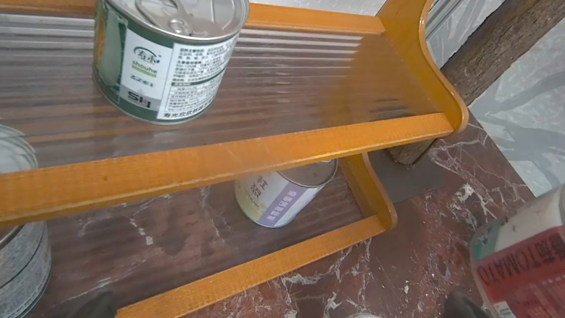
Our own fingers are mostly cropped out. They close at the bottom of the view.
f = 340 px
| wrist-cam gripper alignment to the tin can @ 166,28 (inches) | left 1.9, then up 2.2 |
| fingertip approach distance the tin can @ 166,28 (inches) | 3.6 |
